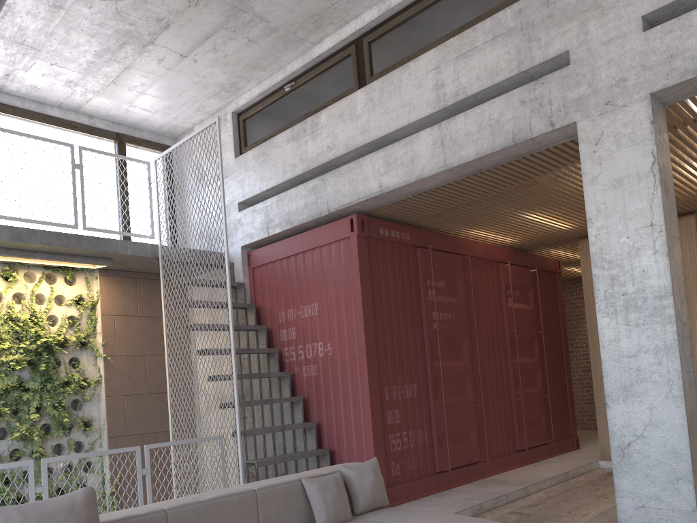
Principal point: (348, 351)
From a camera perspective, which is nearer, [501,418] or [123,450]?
[123,450]

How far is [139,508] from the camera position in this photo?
3.39 meters

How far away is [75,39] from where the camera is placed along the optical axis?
608cm

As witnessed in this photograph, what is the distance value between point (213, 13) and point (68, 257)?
297 cm

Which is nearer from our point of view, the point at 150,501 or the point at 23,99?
the point at 150,501

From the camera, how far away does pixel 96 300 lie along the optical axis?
7364mm

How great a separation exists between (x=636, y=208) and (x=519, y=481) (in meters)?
3.91

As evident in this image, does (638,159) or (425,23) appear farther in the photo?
(425,23)

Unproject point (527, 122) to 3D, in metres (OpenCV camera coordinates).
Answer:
(1.43, -1.83, 4.79)

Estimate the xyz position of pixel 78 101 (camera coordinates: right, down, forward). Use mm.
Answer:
(-3306, -3057, 7311)

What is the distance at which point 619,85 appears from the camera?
14.1 ft

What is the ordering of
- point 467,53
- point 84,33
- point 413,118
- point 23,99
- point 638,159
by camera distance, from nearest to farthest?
point 638,159, point 467,53, point 413,118, point 84,33, point 23,99

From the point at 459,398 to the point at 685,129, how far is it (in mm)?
3696

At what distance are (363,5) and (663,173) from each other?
11.3 feet

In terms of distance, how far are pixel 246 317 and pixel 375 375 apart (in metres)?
2.07

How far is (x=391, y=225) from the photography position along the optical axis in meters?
6.69

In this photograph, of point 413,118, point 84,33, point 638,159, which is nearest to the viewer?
point 638,159

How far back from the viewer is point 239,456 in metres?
5.89

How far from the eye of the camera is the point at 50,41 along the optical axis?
19.9 feet

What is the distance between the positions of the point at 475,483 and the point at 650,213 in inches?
160

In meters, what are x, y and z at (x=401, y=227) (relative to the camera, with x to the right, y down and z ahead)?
(0.61, -1.42, 6.83)

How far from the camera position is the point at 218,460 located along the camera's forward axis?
6162 mm

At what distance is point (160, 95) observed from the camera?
732 centimetres
